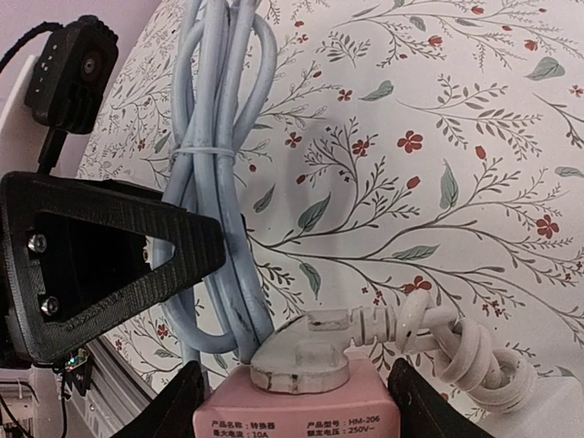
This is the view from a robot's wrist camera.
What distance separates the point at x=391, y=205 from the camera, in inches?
7.6 in
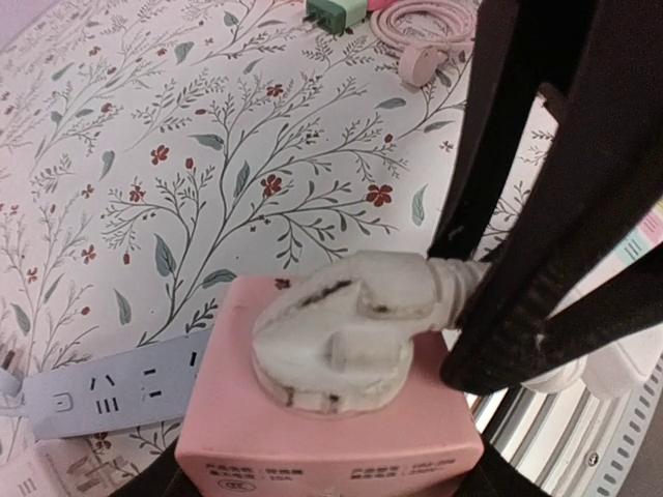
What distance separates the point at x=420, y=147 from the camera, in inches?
9.8 in
